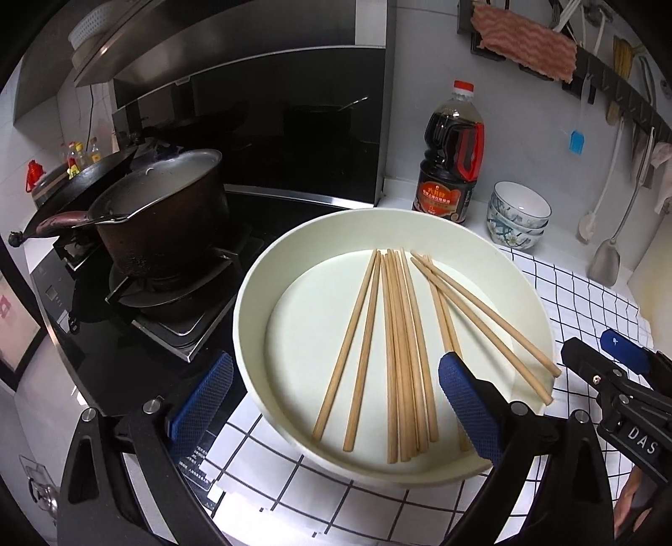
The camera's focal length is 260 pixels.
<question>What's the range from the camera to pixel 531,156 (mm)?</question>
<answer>336 millimetres</answer>
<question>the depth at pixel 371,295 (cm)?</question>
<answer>27.4 centimetres</answer>
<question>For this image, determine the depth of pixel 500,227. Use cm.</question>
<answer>36.0 centimetres</answer>
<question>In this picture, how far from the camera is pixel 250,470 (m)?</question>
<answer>0.152 metres</answer>
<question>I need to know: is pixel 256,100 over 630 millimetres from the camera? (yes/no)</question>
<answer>no</answer>
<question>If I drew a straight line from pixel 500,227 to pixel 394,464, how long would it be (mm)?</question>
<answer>382 millimetres</answer>
